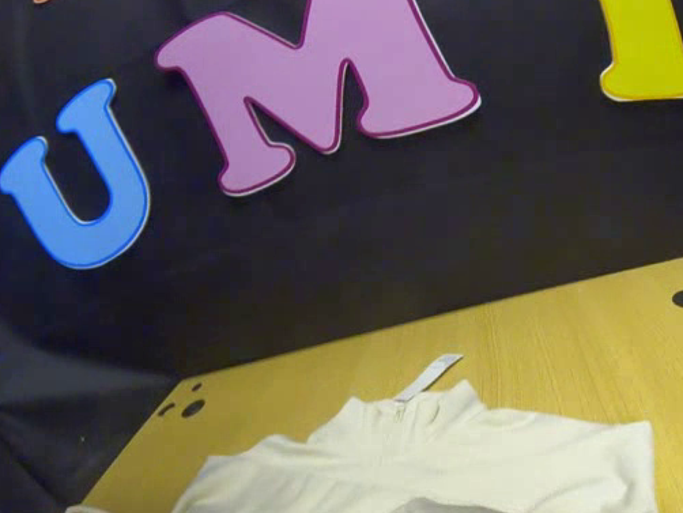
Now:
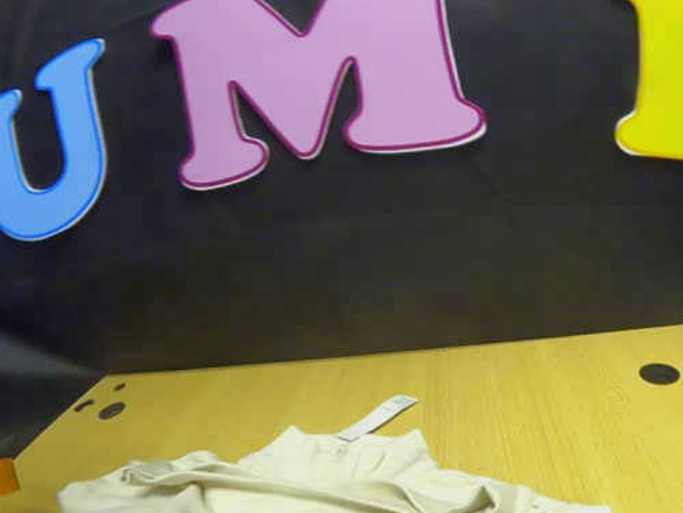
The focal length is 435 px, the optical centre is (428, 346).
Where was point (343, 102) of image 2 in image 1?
[350, 99]
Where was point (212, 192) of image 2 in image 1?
[252, 196]
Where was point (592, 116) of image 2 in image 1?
[575, 73]
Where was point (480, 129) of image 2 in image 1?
[477, 102]
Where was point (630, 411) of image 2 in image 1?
[666, 335]
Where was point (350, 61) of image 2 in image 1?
[346, 63]
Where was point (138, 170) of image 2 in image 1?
[177, 188]
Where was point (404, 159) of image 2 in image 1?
[416, 139]
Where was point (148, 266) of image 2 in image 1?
[205, 270]
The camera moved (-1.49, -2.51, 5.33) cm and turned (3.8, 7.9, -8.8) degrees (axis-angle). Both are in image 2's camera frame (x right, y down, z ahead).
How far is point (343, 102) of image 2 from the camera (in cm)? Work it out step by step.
Same point in image 1: (350, 99)
Lens distortion: too large to triangulate
Depth by eye ≈ 39.3 cm
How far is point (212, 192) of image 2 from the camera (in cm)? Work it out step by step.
Same point in image 1: (252, 196)
Lens distortion: too large to triangulate
Depth by eye ≈ 44.9 cm
